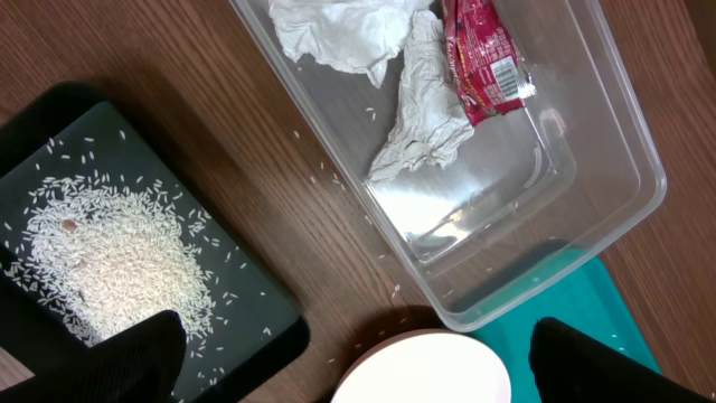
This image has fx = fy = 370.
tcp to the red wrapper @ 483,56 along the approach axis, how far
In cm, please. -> Approx. 23.4 cm
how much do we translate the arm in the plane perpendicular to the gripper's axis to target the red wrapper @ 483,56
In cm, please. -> 9.8 cm to the right / 5.0 cm up
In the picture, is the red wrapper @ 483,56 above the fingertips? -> Yes
